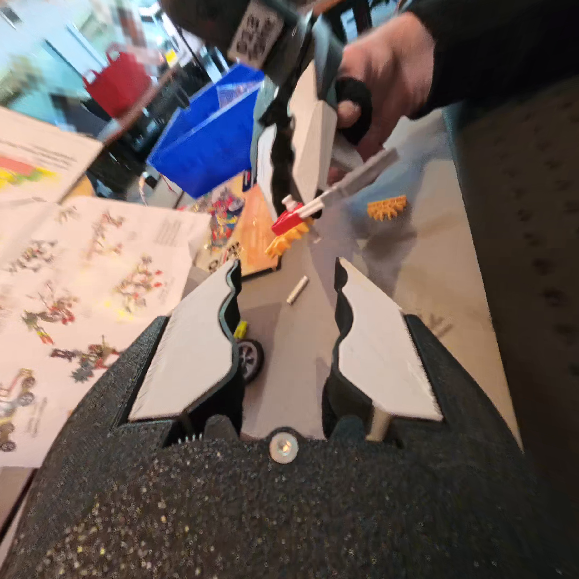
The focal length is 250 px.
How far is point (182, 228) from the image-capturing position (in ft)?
0.653

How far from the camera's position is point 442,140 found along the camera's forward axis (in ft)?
0.874

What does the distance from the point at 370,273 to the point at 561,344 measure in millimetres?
128

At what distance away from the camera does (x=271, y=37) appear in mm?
190

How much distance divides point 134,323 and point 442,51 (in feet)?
1.055

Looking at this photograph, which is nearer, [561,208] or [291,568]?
[291,568]

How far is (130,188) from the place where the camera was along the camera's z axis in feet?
12.405

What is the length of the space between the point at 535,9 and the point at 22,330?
0.428 m

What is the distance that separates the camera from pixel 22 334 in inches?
6.16

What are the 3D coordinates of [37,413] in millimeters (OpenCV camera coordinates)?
(-143, 70, 144)

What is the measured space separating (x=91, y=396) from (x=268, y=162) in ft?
0.564

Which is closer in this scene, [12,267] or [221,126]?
[12,267]

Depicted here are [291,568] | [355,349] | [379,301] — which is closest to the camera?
[291,568]

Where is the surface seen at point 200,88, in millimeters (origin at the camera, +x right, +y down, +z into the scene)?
(-924, -2104, 2589)

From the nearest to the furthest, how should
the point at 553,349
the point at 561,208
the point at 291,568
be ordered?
the point at 291,568, the point at 553,349, the point at 561,208

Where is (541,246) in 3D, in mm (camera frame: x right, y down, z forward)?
(159, -28, 158)

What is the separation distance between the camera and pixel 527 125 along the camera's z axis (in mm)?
204

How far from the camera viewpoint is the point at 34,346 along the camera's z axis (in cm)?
15.4

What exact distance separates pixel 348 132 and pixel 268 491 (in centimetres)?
19.9

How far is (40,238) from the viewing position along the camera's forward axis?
0.190 m

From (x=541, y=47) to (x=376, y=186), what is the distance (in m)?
0.157

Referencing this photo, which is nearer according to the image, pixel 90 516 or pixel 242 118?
pixel 90 516

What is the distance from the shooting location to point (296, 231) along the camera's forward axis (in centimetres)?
13.9
